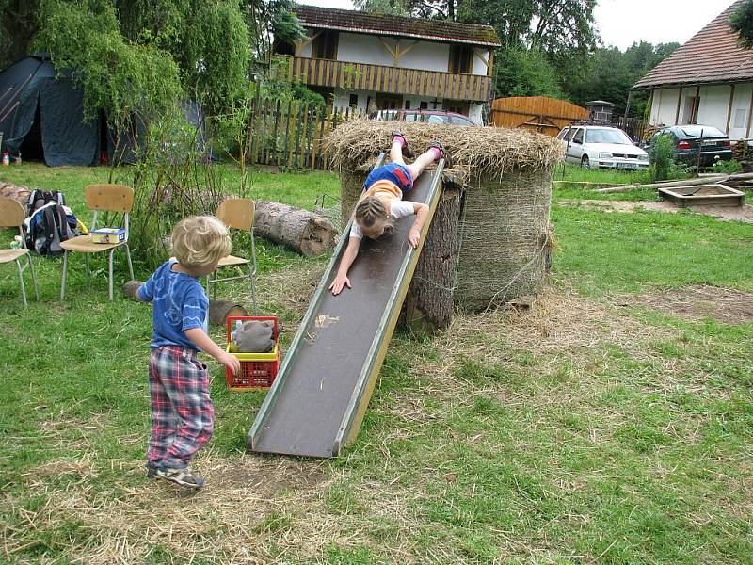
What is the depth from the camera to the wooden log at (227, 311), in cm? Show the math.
Opposite edges: (209, 312), (246, 312)
Actual size across the line of sight ≈ 32.5 cm
Size in pixels = 246 − 209 = 37 px
Focal length ≈ 720 px
Depth = focal length × actual size / size in pixels = 720 × 32.5 / 37 = 632.4 cm
